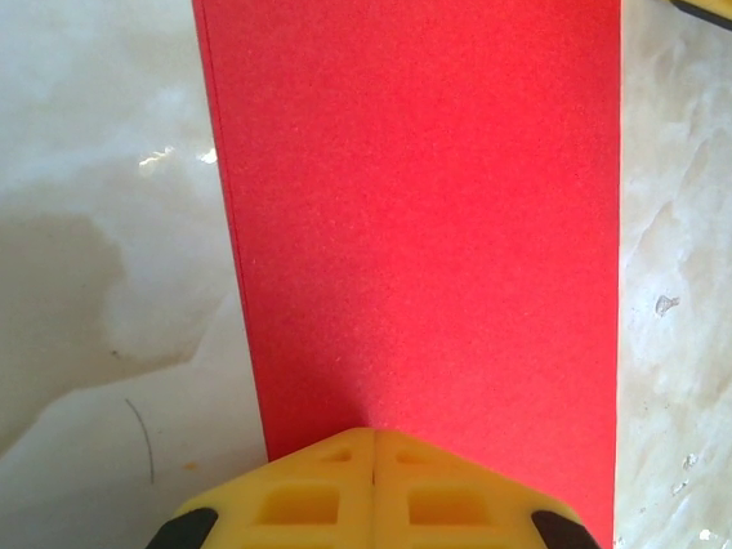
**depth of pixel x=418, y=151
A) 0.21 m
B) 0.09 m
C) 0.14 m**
B

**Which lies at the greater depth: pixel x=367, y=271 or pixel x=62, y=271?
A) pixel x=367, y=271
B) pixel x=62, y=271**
A

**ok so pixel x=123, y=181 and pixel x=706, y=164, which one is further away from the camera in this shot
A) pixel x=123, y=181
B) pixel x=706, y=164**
B

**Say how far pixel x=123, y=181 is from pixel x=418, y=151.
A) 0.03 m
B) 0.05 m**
B

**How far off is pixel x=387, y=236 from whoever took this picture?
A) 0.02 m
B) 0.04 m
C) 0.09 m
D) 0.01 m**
C

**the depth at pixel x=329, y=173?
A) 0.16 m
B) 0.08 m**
B

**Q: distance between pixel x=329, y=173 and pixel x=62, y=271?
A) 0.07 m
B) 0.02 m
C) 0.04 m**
C

